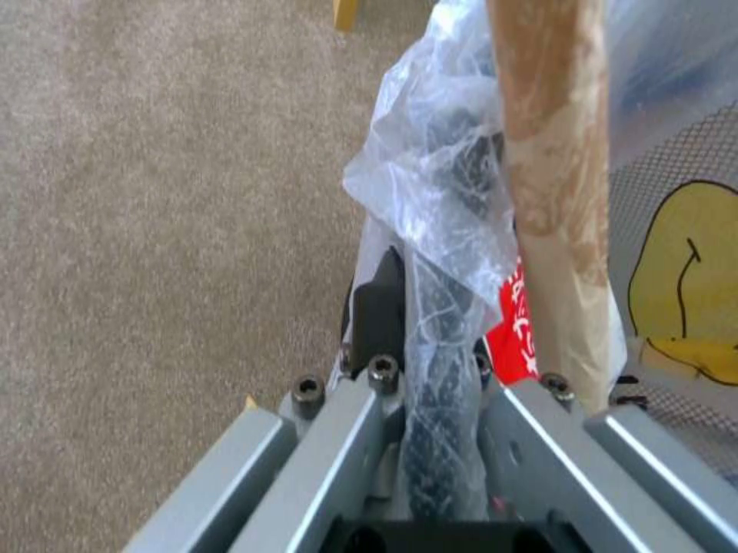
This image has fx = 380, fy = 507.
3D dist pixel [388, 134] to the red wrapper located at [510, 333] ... 12.6cm
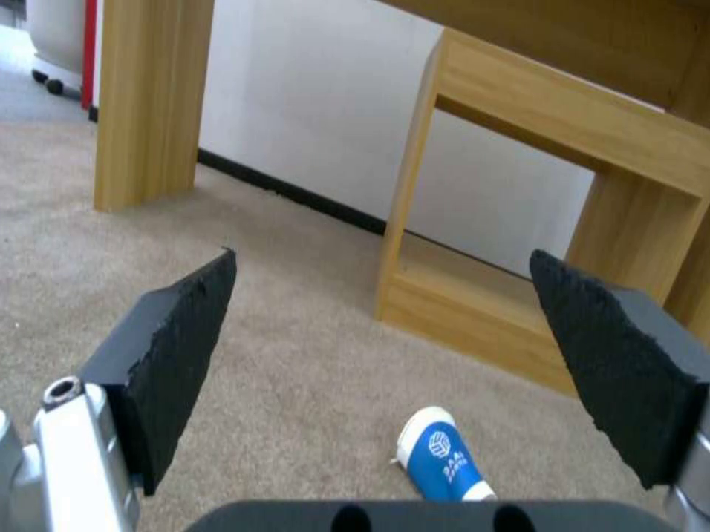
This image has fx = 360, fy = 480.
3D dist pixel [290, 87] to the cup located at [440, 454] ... 123.4cm
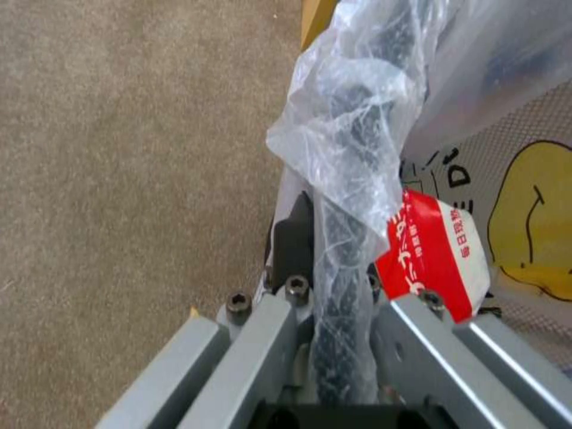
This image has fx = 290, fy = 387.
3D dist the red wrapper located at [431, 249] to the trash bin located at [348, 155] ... 15.7cm
